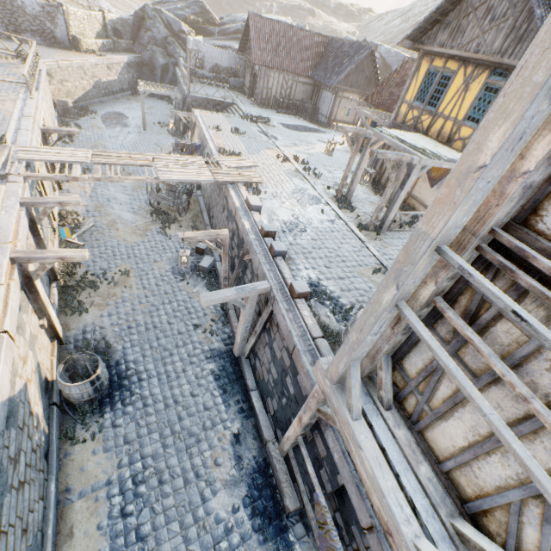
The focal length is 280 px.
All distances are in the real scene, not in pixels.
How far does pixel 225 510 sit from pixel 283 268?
577 cm

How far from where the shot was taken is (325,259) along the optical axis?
29.2 ft

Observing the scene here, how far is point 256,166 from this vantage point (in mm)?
13562

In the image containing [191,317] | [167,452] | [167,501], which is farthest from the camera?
[191,317]

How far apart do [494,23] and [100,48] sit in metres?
35.2

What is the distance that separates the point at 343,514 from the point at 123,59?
39.4 meters

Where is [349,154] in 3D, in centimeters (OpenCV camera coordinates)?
(511, -840, 1912)

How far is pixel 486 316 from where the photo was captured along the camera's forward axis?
10.1ft

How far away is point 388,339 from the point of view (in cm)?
402

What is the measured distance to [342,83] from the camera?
22.3 metres

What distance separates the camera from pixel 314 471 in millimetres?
5648

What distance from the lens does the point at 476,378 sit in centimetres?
326

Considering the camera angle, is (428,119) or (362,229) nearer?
(362,229)

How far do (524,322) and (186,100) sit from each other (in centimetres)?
2871

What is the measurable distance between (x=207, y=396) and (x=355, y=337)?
19.3 feet

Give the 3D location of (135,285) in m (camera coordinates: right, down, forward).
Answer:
(-5.42, 0.38, 10.68)

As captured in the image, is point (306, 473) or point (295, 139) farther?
point (295, 139)

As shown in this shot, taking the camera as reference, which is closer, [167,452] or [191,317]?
[167,452]

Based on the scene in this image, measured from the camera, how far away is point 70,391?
6676 millimetres

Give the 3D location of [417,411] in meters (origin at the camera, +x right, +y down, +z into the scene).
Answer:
(2.09, 2.00, 4.04)

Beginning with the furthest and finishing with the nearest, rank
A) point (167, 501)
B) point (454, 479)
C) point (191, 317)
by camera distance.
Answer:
point (191, 317)
point (167, 501)
point (454, 479)

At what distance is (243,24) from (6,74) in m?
31.9

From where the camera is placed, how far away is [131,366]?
327 inches
